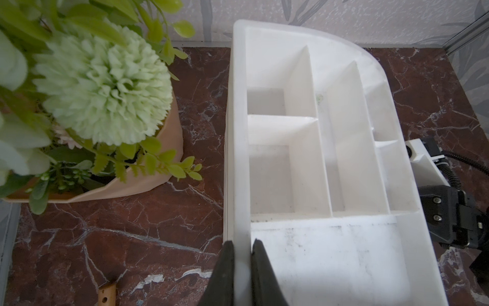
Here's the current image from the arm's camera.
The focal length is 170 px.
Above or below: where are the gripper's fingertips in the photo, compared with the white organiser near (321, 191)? below
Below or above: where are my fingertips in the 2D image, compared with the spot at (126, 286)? above
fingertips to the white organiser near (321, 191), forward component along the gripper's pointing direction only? 0.037 m
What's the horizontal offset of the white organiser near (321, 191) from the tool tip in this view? 0.057 m to the right
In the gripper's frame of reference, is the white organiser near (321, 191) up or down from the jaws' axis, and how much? 0.007 m up
